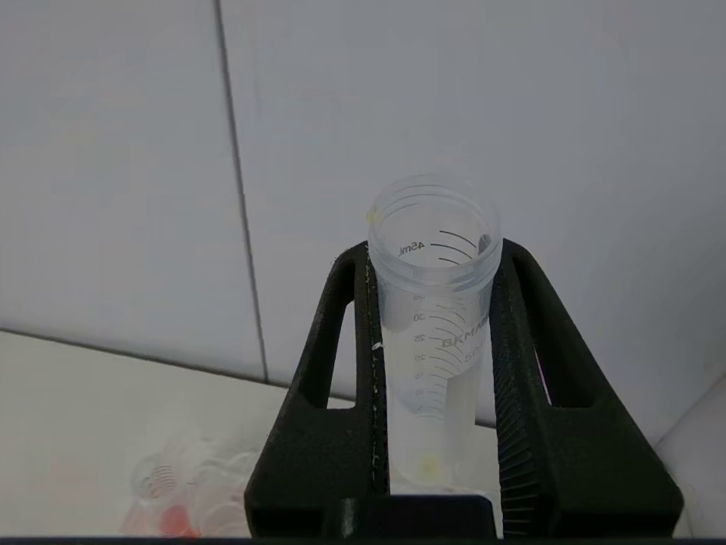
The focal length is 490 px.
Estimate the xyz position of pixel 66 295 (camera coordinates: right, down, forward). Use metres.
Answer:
(-0.278, 0.022, 0.476)

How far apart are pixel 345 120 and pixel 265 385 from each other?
0.294 m

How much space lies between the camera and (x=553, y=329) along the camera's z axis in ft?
0.413

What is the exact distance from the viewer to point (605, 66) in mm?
250

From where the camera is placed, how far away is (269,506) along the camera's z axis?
0.089 meters

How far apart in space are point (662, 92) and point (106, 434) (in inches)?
19.56

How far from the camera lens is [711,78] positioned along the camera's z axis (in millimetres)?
244

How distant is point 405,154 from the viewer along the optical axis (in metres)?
0.308

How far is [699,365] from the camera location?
0.383 m

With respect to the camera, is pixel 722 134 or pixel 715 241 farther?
pixel 715 241

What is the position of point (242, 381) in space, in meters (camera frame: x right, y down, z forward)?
(-0.119, 0.109, 0.496)

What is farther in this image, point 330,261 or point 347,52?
point 330,261

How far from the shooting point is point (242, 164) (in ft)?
1.107

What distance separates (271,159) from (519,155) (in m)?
0.160

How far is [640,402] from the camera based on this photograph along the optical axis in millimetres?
425

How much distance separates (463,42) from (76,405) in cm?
45.3

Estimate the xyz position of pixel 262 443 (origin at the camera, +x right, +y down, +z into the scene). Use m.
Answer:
(-0.089, 0.153, 0.446)

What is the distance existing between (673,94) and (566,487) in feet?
0.821

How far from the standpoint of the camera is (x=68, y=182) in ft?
1.242

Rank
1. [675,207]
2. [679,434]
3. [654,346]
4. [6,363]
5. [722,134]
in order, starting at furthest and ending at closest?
[6,363], [679,434], [654,346], [675,207], [722,134]

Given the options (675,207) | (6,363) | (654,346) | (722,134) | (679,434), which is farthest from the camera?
(6,363)

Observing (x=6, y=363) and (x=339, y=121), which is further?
(x=6, y=363)

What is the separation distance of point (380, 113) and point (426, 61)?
0.041m
